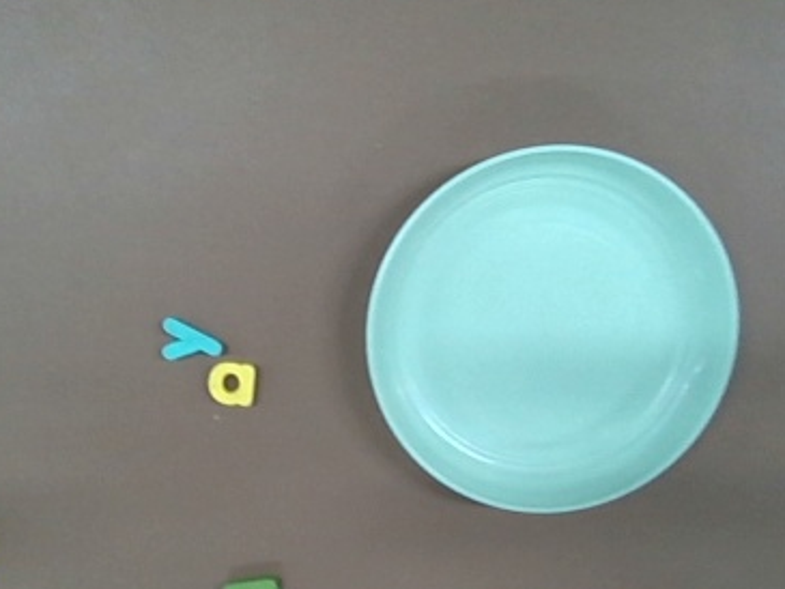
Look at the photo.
Is the blue plate @ (x=553, y=325)'s width bigger than 0.4 meters?
no
